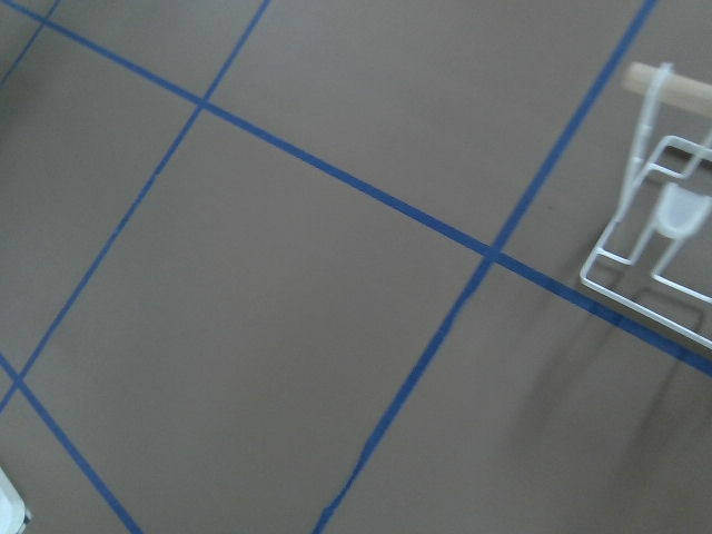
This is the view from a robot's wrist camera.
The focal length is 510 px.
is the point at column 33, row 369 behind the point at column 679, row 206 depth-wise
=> Yes
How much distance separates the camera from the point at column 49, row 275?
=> 63.1 cm
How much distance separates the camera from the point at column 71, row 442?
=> 54.5 cm
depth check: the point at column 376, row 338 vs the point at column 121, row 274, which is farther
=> The point at column 121, row 274
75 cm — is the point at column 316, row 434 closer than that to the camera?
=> Yes
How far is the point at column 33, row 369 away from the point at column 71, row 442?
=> 11.0 cm
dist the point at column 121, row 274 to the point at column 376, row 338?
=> 31.9 cm
